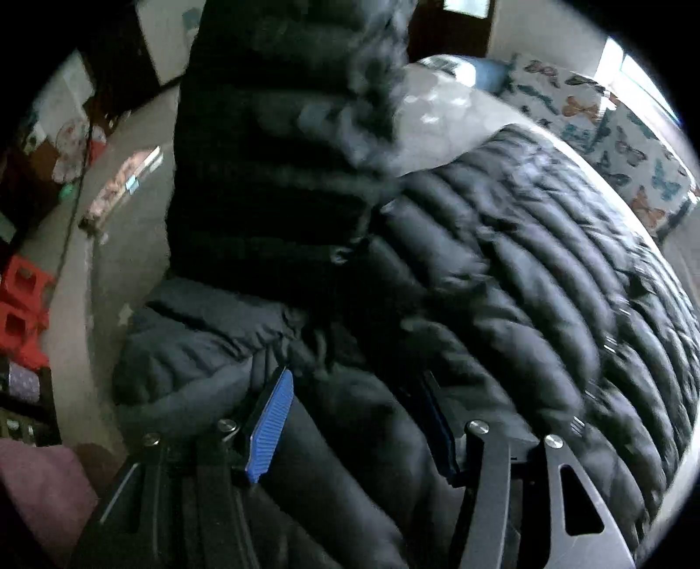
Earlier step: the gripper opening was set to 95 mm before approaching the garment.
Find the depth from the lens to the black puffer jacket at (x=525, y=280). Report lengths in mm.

138 millimeters

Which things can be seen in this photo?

A black quilted puffer jacket, a gripper with blue pads, butterfly-patterned cushions and red plastic items are in view.

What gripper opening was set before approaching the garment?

The gripper opening was set to 95 mm.

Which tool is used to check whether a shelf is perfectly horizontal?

A spirit level

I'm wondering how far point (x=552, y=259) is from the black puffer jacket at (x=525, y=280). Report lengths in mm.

37 millimeters

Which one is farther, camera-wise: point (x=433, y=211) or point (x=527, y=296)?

point (x=433, y=211)

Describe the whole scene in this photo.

A black quilted jacket is spread over a pale surface, with a two-fingered gripper reaching in over it from the bottom of the view. Cushions with a butterfly print sit at the upper right, and red plastic items and other household clutter are on the left.

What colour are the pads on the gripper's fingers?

Blue

